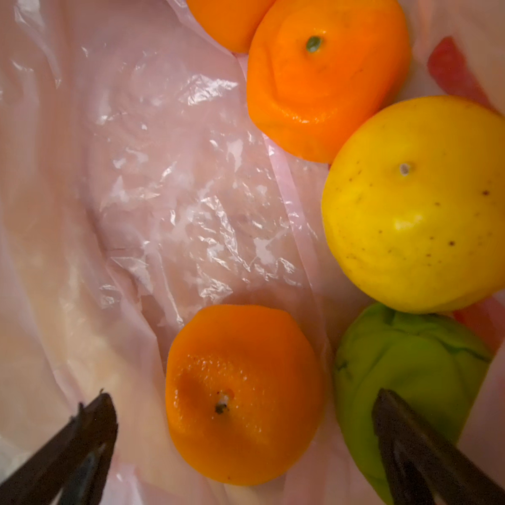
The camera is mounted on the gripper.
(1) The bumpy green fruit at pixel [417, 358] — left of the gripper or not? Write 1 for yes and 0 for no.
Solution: 0
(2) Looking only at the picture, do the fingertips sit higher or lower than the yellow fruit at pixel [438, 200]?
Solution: lower
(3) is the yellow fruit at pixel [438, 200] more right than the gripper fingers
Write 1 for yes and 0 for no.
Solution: 1
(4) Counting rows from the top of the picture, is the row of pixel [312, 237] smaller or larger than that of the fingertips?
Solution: smaller
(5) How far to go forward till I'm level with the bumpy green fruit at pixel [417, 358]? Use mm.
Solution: 13 mm
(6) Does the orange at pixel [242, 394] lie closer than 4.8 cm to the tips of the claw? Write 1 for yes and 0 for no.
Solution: 1
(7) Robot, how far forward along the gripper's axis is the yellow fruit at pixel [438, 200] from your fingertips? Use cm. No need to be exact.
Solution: 2 cm
